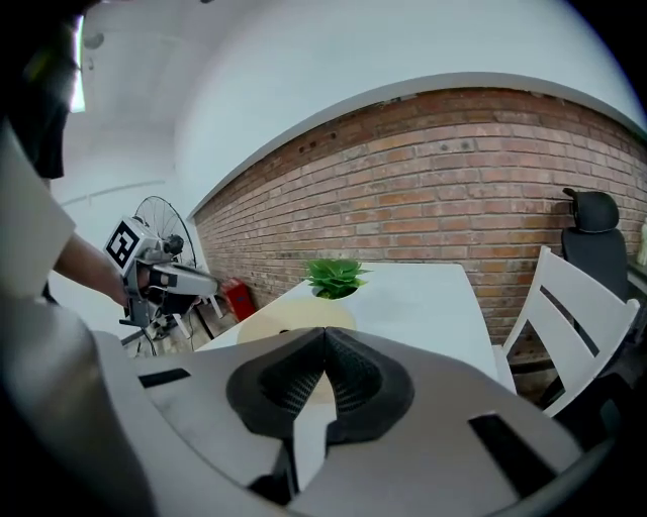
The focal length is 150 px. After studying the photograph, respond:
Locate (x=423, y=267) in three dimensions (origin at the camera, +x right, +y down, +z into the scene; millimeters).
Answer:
(393, 51, 554)

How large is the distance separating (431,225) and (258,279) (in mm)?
1376

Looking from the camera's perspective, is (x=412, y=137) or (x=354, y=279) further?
(x=412, y=137)

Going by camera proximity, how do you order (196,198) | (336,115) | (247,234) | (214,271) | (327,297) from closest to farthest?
(327,297), (336,115), (247,234), (196,198), (214,271)

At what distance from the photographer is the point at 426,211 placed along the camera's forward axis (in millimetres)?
541

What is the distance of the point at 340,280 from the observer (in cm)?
30.3

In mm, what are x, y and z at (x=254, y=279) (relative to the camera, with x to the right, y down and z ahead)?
(-685, 241, 1402)

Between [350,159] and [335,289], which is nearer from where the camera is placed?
[335,289]

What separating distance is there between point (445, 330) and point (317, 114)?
2.756ft

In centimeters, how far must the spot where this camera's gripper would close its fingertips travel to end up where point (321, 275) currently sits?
22.4

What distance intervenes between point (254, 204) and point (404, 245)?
105.5 cm

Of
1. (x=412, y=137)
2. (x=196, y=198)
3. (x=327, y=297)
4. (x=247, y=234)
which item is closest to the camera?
(x=327, y=297)

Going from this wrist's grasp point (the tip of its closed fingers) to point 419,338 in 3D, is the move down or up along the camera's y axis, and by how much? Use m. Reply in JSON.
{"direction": "down", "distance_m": 0.119}

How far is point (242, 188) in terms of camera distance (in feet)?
3.636

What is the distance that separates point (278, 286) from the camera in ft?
3.968

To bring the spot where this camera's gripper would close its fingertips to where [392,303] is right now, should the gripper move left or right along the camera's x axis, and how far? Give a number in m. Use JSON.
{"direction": "right", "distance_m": 0.194}

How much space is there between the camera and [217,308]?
70.36 inches

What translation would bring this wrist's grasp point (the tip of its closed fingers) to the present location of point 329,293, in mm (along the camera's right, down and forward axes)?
(16, 29, 211)

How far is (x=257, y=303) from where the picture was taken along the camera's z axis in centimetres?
153.9

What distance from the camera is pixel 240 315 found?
55.11 inches

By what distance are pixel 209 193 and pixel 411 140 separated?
1.642m

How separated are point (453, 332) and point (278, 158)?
110.6 centimetres

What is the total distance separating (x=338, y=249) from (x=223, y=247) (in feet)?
4.923

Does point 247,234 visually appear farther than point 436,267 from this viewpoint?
Yes

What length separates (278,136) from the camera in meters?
0.639

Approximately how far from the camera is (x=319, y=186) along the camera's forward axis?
756 mm

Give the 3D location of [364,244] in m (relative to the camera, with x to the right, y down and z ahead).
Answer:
(0.190, -0.046, 0.725)
